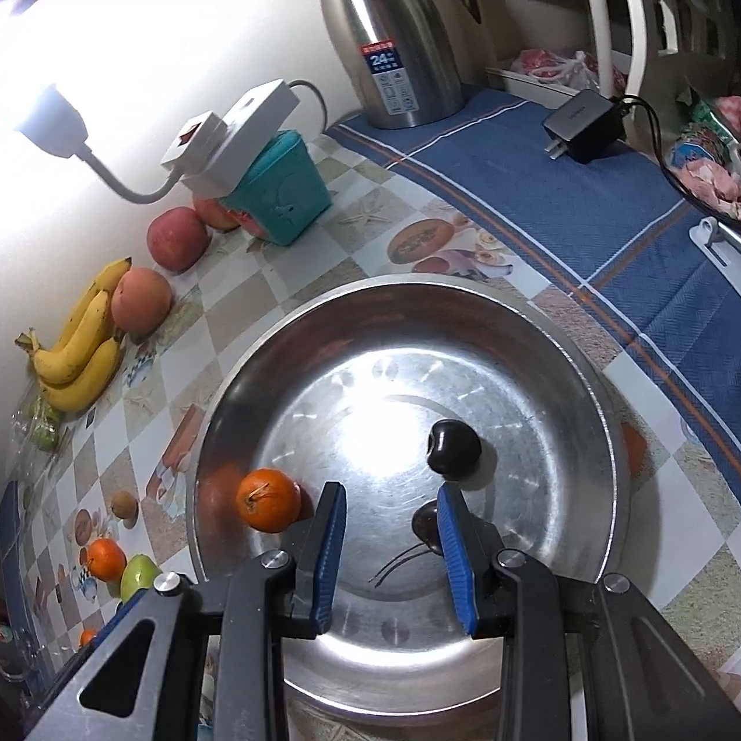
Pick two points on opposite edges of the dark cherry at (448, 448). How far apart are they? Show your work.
Physical size ≈ 2.6 cm
Endpoints: (428, 447), (481, 451)
Size in pixels = √((481 − 428)² + (451 − 447)²) = 53 px
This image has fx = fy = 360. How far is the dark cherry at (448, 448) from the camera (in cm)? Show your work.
Depth = focal length × physical size / size in pixels = 360 × 2.6 / 53 = 17.7 cm
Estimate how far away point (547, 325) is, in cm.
15.6
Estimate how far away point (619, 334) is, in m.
0.174
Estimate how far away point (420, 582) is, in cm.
16.4
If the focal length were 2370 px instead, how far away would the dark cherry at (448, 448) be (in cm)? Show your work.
Depth = focal length × physical size / size in pixels = 2370 × 2.6 / 53 = 116.3 cm
